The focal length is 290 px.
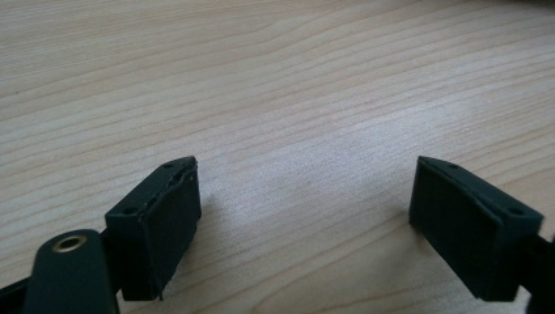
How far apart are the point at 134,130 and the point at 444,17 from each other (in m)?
0.175

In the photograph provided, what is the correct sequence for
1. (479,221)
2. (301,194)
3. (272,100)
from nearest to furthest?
(479,221)
(301,194)
(272,100)

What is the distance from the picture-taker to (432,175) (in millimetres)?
80

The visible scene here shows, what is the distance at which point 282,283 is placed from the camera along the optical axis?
95mm

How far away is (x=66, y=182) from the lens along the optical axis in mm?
111

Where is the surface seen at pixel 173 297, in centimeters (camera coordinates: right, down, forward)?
(-3.4, 4.6, 9.3)

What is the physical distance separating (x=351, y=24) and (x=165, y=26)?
0.102 m

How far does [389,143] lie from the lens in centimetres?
12.1

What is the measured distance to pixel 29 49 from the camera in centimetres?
14.6

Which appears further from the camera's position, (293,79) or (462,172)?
(293,79)

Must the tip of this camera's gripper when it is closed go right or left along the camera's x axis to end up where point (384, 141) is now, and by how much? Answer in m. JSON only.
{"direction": "right", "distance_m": 0.036}

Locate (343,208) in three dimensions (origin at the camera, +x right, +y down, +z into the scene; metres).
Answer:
(0.025, 0.019, 0.107)

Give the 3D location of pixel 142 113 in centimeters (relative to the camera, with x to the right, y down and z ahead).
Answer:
(-6.1, -2.0, 12.7)

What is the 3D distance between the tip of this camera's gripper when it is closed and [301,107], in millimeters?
34

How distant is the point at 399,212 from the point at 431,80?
7.2cm

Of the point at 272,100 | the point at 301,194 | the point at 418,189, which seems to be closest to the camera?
the point at 418,189

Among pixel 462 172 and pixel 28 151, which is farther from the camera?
pixel 28 151

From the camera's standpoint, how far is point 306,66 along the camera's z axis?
0.464ft

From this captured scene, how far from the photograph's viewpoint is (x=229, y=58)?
0.144m

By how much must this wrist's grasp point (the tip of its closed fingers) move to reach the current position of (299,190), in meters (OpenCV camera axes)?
(-0.001, 0.005, -0.003)

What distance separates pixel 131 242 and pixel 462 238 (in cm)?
7.9

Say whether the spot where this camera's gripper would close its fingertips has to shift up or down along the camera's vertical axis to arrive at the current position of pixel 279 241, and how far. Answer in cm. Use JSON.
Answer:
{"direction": "down", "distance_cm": 2.3}

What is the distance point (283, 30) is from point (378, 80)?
5.8cm

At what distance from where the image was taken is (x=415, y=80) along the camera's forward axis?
138 mm

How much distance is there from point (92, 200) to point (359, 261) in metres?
0.102

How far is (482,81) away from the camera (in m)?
0.137

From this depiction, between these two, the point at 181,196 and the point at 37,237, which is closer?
the point at 181,196
